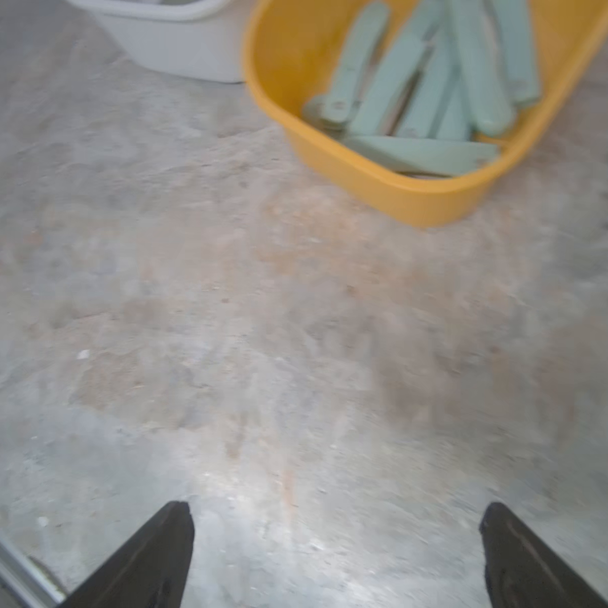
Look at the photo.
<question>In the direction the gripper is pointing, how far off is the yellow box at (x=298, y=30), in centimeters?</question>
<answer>21.0 cm</answer>
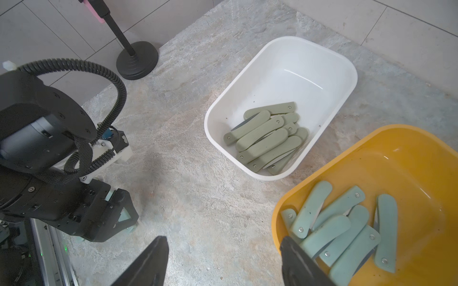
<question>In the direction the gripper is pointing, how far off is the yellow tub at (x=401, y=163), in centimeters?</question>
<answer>15.4 cm</answer>
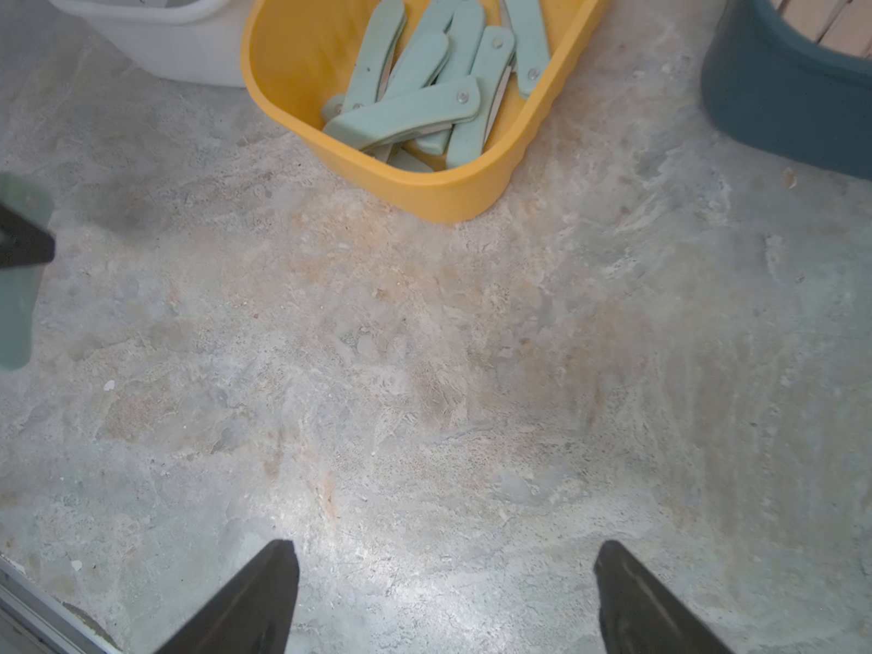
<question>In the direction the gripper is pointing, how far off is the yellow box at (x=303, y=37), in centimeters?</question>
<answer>21.9 cm</answer>
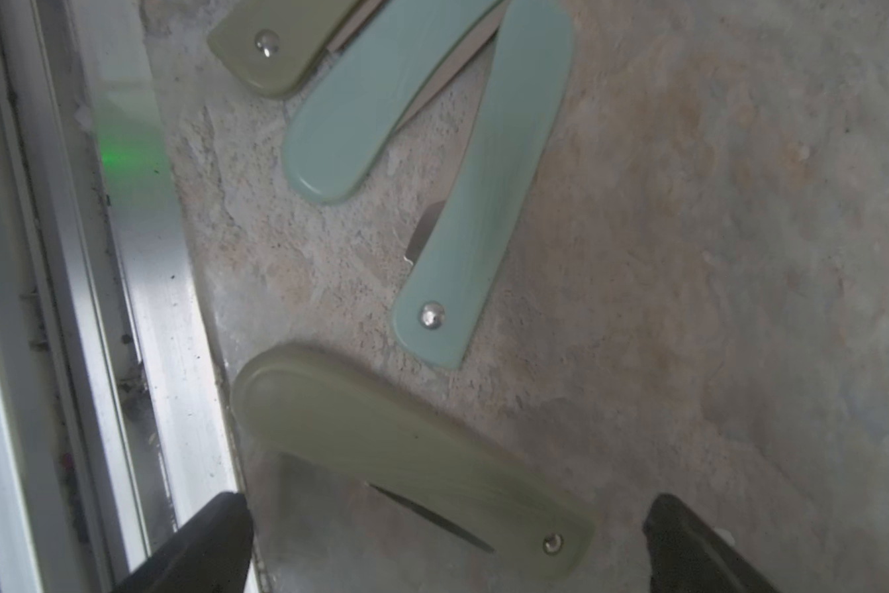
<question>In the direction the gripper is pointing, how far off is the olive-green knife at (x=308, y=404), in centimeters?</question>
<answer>2.1 cm</answer>
